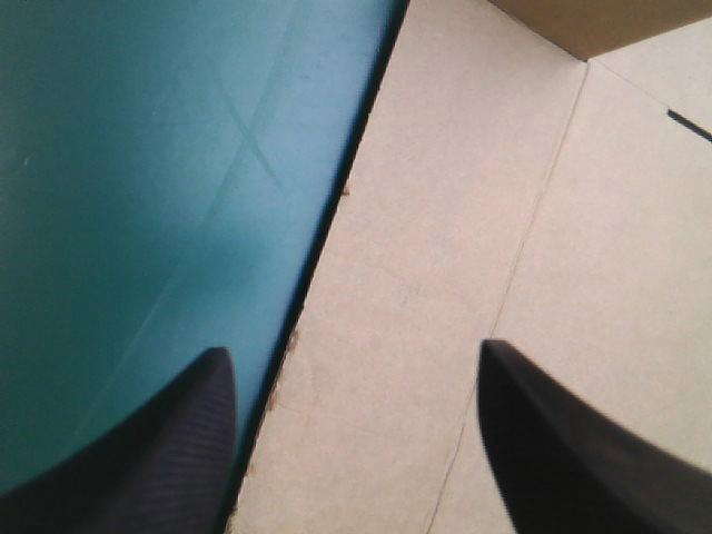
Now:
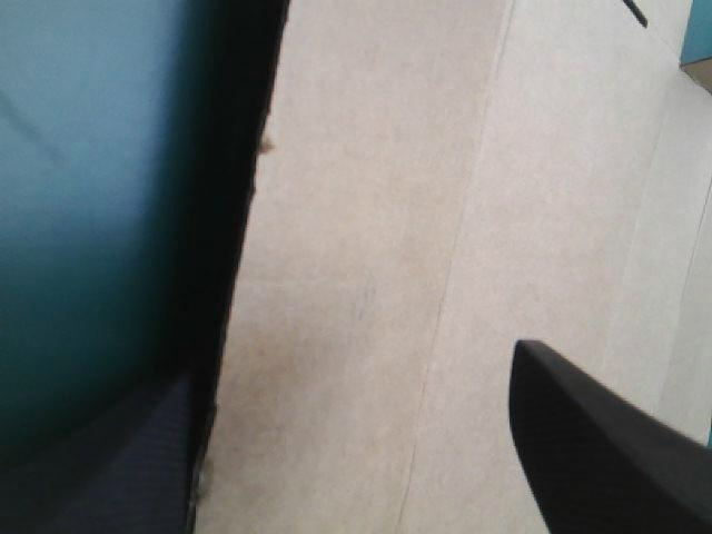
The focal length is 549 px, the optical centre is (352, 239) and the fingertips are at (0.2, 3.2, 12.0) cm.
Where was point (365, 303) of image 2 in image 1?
[409, 295]
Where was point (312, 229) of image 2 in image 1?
[371, 239]
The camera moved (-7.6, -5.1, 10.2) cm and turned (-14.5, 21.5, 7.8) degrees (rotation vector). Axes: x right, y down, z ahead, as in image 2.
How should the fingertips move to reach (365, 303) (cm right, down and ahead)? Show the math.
In image 1: (409, 295)
Lens distortion: small
Without the rotation = (409, 295) rotated by (14.5, -21.5, -7.8) degrees = (196, 160)
Disparity in x = 196 - 365 = -169 px
Pixels from centre = 196 - 352 = -156 px
Depth = (focal length * move right - pixels from centre * move ahead) / disparity = (549 * (-7.6) - (-156) * 10.2) / (-169) = (-4172.4 - (-1591.2)) / (-169) = -2581.2 / (-169) = 15.3 cm
Right of the camera = (x - centre x) * depth / focal length = (365 - 352) * 15.3 / 549 = 0.4 cm
Down from the camera = (y - centre y) * depth / focal length = (303 - 239) * 15.3 / 549 = 1.8 cm
Offset = (right, down, depth) - fingertips = (0.4, 1.8, 15.3) - (0.2, 3.2, 12.0) = (0.2, -1.4, 3.3) cm
Between the fingers? no
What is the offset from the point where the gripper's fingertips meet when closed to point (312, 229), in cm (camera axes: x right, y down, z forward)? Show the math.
In image 1: (371, 239)
Lens distortion: small
Without the rotation = (371, 239) rotated by (14.5, -21.5, -7.8) degrees = (143, 104)
Disparity in x = 143 - 312 = -169 px
Pixels from centre = 143 - 352 = -209 px
Depth = (focal length * move right - pixels from centre * move ahead) / disparity = (549 * (-7.6) - (-209) * 10.2) / (-169) = (-4172.4 - (-2131.8)) / (-169) = -2040.6 / (-169) = 12.1 cm
Right of the camera = (x - centre x) * depth / focal length = (312 - 352) * 12.1 / 549 = -0.9 cm
Down from the camera = (y - centre y) * depth / focal length = (229 - 239) * 12.1 / 549 = -0.2 cm
Offset = (right, down, depth) - fingertips = (-0.9, -0.2, 12.1) - (0.2, 3.2, 12.0) = (-1.1, -3.4, 0.1) cm
Between the fingers? no
